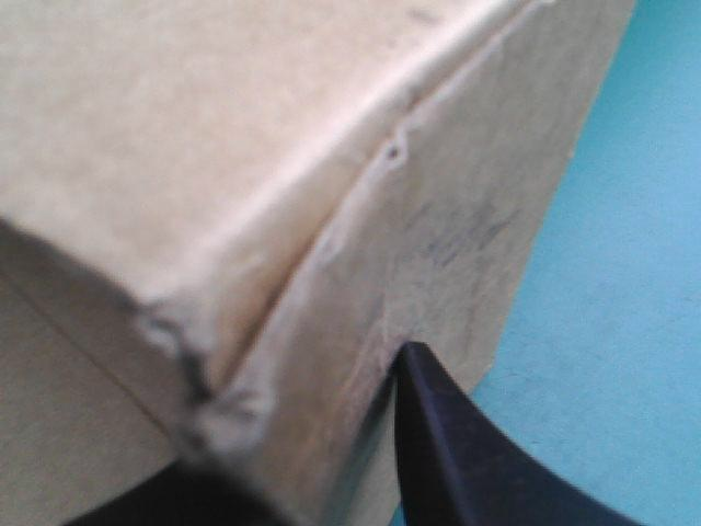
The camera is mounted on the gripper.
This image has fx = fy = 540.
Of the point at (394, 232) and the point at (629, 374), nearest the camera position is the point at (394, 232).
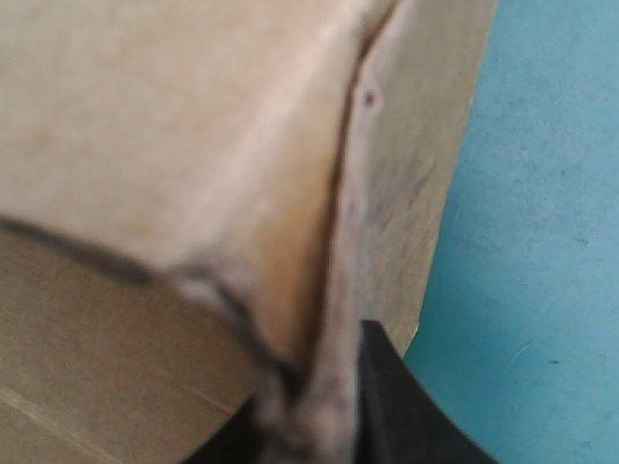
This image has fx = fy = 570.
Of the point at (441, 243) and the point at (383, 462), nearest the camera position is the point at (383, 462).
